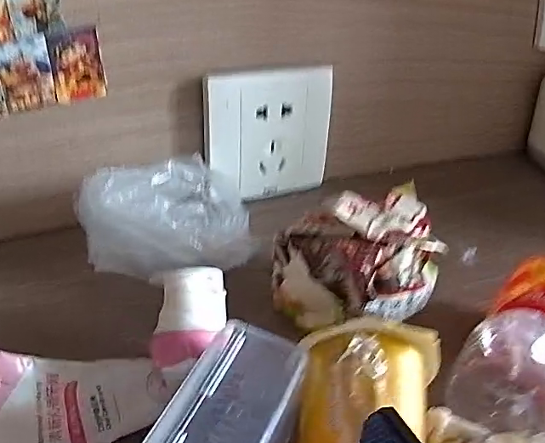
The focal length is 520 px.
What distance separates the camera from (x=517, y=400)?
0.172 m

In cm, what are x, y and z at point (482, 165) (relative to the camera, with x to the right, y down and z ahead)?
(17.9, -4.9, 41.5)

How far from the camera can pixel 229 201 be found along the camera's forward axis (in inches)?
11.11

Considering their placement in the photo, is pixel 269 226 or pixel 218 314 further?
pixel 269 226

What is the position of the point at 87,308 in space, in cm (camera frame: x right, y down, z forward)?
(-9.1, 4.3, 24.6)

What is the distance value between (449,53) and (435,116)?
0.165 ft

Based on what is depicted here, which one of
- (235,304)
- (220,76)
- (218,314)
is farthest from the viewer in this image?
(220,76)

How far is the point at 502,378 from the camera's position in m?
0.180

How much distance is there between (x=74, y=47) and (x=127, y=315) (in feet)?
0.472

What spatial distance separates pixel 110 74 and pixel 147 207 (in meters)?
0.084

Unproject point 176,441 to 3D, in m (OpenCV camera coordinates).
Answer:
(-0.026, 0.064, 0.140)

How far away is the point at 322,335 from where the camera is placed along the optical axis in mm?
175

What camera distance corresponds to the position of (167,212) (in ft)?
0.811

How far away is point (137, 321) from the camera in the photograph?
0.790ft

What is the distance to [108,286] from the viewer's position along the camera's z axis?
0.856 ft

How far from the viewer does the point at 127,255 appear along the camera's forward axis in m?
0.249

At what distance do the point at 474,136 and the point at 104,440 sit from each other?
0.366 m

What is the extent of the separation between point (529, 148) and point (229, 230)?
0.315 meters

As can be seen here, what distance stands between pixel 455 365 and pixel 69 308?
186 mm

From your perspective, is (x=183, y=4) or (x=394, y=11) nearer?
(x=183, y=4)

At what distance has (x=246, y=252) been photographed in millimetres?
273

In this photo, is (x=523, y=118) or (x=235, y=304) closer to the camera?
(x=235, y=304)

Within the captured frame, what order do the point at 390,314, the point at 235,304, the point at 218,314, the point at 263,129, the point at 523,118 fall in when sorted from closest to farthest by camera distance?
the point at 218,314
the point at 390,314
the point at 235,304
the point at 263,129
the point at 523,118
